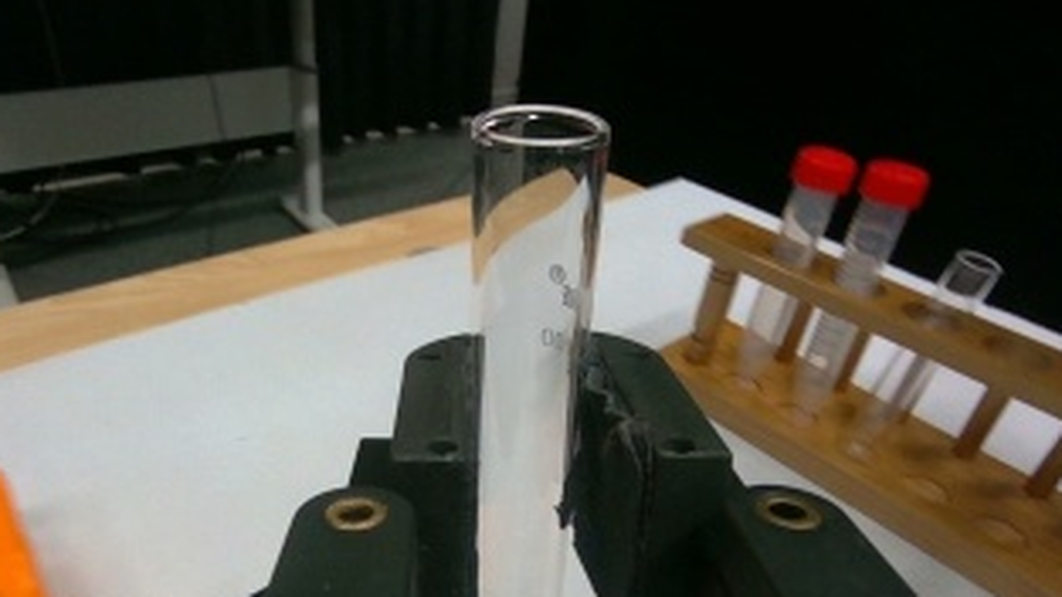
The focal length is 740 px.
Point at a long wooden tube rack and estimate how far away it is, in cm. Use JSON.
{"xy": [1060, 554], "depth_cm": 28.2}
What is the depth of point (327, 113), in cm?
229.2
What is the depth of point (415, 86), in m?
2.44
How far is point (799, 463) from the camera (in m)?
0.33
